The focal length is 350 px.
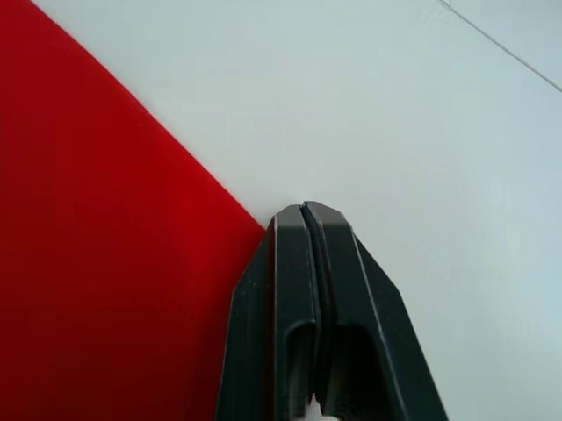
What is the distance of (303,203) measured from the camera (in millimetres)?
98

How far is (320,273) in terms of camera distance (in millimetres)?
64

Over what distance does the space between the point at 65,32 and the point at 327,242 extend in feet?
0.416

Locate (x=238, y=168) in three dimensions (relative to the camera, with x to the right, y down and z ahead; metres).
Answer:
(-0.013, -0.012, 0.106)

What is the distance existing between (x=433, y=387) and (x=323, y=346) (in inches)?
0.71

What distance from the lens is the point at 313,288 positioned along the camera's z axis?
0.062 meters

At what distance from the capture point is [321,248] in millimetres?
68

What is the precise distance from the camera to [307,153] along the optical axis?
11.9 cm

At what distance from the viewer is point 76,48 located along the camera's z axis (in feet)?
0.402

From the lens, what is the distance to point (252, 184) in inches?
4.12

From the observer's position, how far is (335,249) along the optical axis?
0.067 m

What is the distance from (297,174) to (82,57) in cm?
8.8

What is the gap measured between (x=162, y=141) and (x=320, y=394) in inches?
3.40

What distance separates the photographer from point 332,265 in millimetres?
64

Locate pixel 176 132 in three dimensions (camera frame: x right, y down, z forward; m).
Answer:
(-0.033, -0.024, 0.107)

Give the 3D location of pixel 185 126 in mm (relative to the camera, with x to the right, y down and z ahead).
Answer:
(-31, -26, 109)
